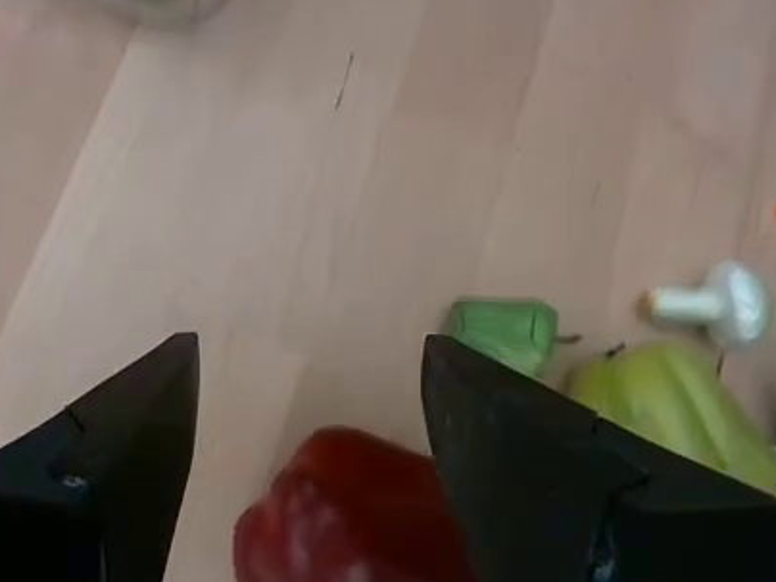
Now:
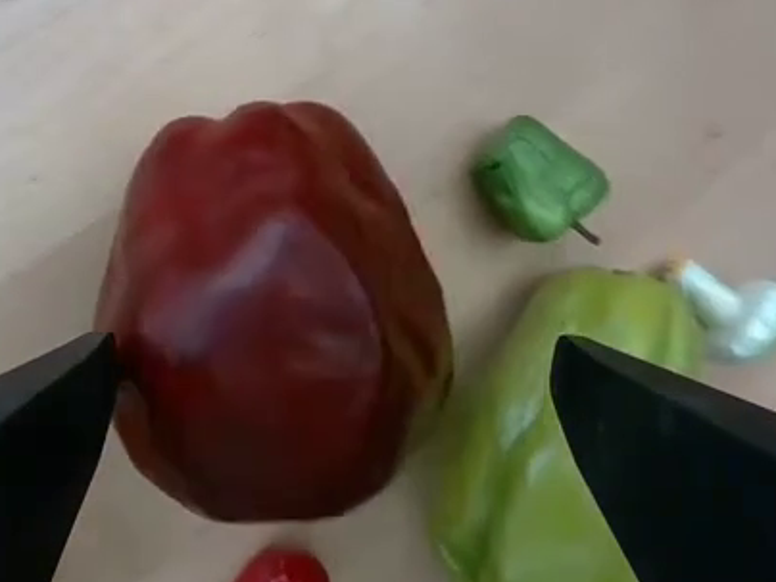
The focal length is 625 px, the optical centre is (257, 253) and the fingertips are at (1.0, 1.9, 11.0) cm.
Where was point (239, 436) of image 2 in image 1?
out of view
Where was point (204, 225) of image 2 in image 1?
out of view
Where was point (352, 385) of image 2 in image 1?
out of view
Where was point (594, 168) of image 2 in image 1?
[533, 303]
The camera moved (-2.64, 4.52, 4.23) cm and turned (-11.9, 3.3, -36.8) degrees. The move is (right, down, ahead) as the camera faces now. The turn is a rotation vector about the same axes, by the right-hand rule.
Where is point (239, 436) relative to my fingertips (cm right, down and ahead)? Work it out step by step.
Match in image 1: out of view, so can't triangulate
Estimated depth ~ 9.9 cm
Right of the camera = (x - centre x) * depth / focal length = (239 - 257) * 9.9 / 625 = -0.3 cm
Down from the camera = (y - centre y) * depth / focal length = (436 - 253) * 9.9 / 625 = 2.9 cm
Offset = (right, down, depth) - fingertips = (-0.3, 2.9, 9.9) - (1.0, 1.9, 11.0) = (-1.3, 1.0, -1.1) cm
Between the fingers? yes
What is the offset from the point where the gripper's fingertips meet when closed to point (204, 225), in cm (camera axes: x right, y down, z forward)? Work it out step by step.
Match in image 1: out of view, so can't triangulate
Estimated depth ~ 10.5 cm
Right of the camera = (x - centre x) * depth / focal length = (204 - 257) * 10.5 / 625 = -0.9 cm
Down from the camera = (y - centre y) * depth / focal length = (225 - 253) * 10.5 / 625 = -0.5 cm
Offset = (right, down, depth) - fingertips = (-0.9, -0.5, 10.5) - (1.0, 1.9, 11.0) = (-1.9, -2.4, -0.5) cm
Between the fingers? no
